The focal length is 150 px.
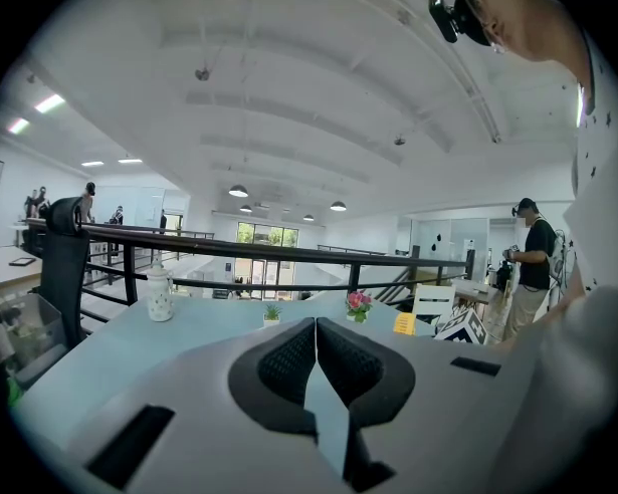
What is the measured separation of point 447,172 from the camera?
2.682m

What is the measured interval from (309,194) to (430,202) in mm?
4468

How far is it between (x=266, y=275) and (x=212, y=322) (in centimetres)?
672.4

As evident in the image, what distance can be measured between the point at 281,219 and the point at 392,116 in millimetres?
5348

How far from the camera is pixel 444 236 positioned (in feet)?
12.966

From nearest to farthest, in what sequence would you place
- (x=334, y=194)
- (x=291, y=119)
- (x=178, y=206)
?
(x=291, y=119) < (x=178, y=206) < (x=334, y=194)

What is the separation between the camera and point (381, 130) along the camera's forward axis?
262.1cm

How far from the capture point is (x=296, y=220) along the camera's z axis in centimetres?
674.9

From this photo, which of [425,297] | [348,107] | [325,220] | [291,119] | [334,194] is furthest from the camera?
[325,220]

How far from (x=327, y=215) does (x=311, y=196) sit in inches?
45.51

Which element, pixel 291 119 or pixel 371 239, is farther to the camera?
pixel 371 239

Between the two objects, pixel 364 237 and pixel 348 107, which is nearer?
pixel 348 107

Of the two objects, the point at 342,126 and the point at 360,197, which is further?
the point at 360,197

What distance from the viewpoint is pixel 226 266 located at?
6.487 meters

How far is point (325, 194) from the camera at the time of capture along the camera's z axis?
20.124 feet

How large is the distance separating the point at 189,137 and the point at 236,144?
127.1 centimetres

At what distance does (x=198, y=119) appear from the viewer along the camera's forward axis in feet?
7.572

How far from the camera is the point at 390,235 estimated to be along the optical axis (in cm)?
436.4

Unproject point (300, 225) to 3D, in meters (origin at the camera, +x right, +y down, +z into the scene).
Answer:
(-0.363, -0.974, 6.774)

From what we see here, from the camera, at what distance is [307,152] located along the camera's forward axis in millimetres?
3877

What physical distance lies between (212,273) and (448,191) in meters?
8.862

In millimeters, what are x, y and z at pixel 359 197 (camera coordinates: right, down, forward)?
(1935, -1923, 5523)

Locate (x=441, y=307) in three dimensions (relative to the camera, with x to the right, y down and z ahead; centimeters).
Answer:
(101.4, 47.5, 89.8)
